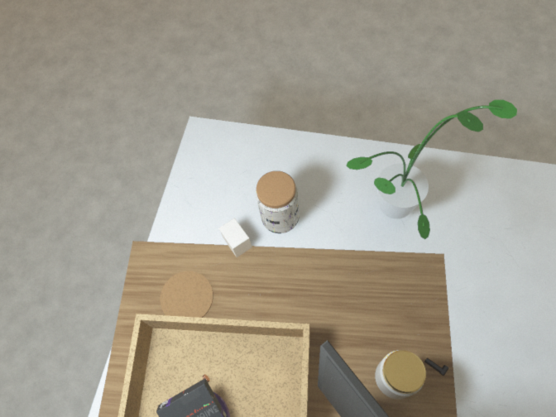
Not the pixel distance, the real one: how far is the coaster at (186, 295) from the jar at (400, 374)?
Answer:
40.5 cm
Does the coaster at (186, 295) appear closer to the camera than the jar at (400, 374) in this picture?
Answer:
No
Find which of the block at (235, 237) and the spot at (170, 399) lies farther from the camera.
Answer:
The block at (235, 237)
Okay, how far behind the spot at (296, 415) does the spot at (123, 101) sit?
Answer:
125.8 cm
